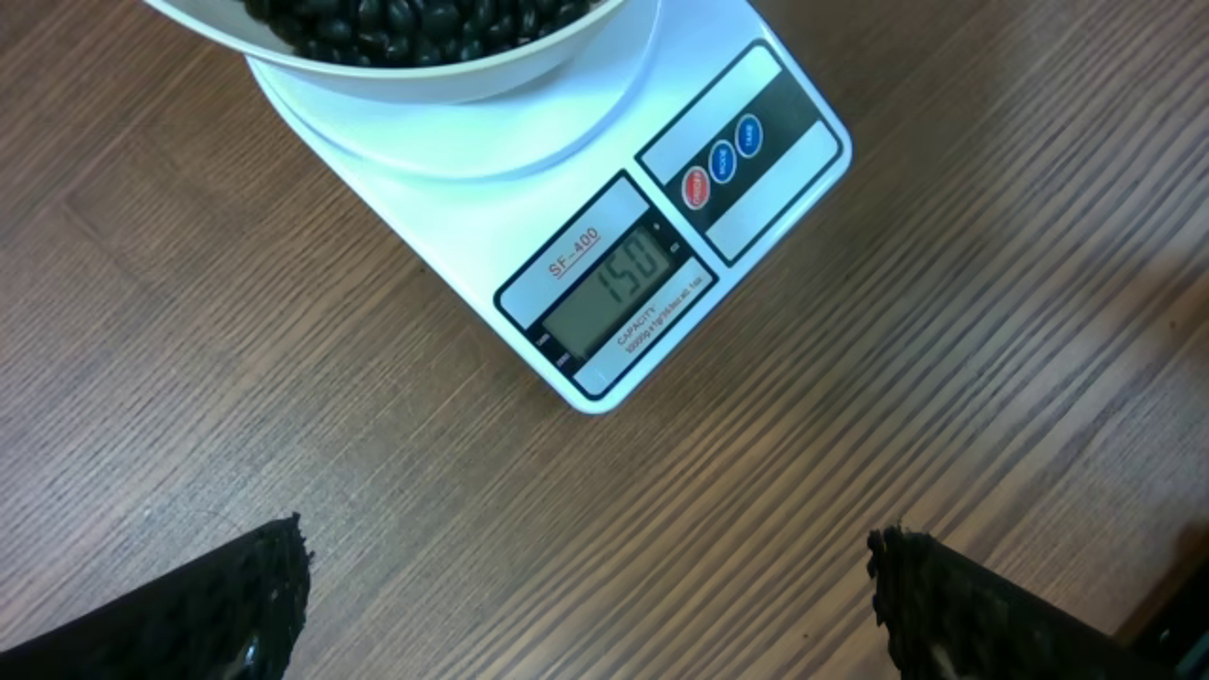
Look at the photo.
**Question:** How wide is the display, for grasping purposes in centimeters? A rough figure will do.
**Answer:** 2 cm

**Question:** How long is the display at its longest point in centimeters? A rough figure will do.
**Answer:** 5 cm

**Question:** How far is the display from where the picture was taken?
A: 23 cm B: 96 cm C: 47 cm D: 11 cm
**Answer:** A

